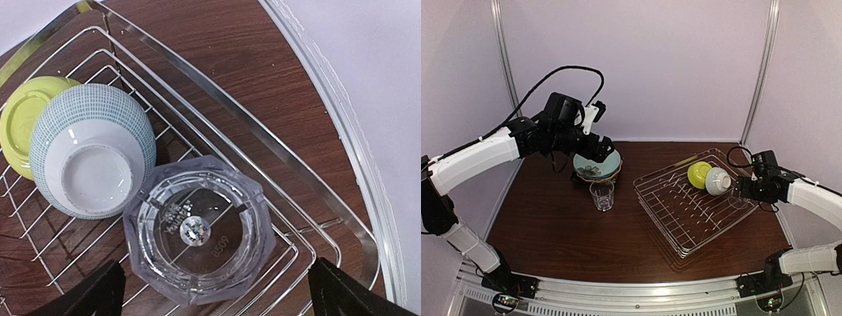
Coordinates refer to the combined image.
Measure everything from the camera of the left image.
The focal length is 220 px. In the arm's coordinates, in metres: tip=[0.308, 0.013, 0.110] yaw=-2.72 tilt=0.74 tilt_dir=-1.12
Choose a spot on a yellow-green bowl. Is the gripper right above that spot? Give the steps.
Yellow-green bowl: pixel (26, 118)
Spot straight below the gripper: (217, 276)
Error right in the picture ≈ -0.160 m
Error up in the picture ≈ 0.100 m
Picture right, in the arm's axes = (cos(yaw), sin(yaw)) = (cos(-2.72), sin(-2.72)) = (-0.912, -0.409)
Picture up, in the arm's axes = (-sin(yaw), cos(yaw)) = (0.409, -0.912)
Move = error right · picture right + error up · picture up = -0.160 · (-0.912, -0.409) + 0.100 · (0.409, -0.912) = (0.187, -0.026) m
Target = tip + move = (0.308, 0.013) + (0.187, -0.026) = (0.495, -0.013) m
Distance to move = √(0.187² + (-0.026)²) = 0.189 m
Lined up (within 0.02 m)? 0.189 ≥ 0.02, so no
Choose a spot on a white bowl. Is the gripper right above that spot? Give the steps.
White bowl: pixel (89, 151)
Spot straight below the gripper: (217, 276)
Error right in the picture ≈ -0.074 m
Error up in the picture ≈ 0.063 m
Picture right, in the arm's axes = (cos(yaw), sin(yaw)) = (cos(-2.72), sin(-2.72)) = (-0.912, -0.409)
Picture up, in the arm's axes = (-sin(yaw), cos(yaw)) = (0.409, -0.912)
Move = error right · picture right + error up · picture up = -0.074 · (-0.912, -0.409) + 0.063 · (0.409, -0.912) = (0.093, -0.027) m
Target = tip + move = (0.308, 0.013) + (0.093, -0.027) = (0.401, -0.014) m
Distance to move = √(0.093² + (-0.027)²) = 0.097 m
Lined up (within 0.02 m)? 0.097 ≥ 0.02, so no
